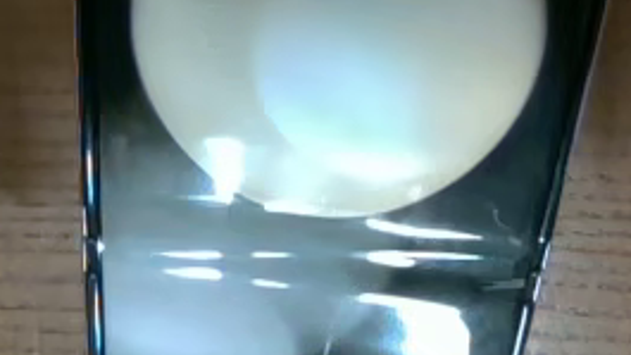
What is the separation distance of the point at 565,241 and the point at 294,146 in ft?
0.159

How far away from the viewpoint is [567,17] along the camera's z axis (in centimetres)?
10.4

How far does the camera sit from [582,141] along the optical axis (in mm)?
118

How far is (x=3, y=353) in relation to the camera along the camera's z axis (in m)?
0.135

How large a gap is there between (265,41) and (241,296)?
0.042 meters

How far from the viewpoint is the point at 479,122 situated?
0.109m

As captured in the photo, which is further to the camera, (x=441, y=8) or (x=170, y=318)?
(x=170, y=318)

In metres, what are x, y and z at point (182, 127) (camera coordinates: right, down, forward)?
(-0.019, -0.007, 0.108)

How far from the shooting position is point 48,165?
0.119 m

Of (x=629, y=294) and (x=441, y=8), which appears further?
(x=629, y=294)

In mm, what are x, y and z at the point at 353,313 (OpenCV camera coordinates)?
(6, 21, 124)

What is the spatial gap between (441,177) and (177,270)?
0.139ft

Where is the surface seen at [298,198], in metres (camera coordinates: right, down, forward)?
(-0.003, 0.003, 0.114)

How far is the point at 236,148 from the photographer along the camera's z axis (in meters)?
0.110

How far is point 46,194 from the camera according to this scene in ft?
0.399

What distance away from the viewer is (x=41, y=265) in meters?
0.127

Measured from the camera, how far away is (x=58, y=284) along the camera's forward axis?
0.129 metres

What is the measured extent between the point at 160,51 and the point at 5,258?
0.158ft

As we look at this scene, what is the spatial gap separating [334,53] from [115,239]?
1.73 inches

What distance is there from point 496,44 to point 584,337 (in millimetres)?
59
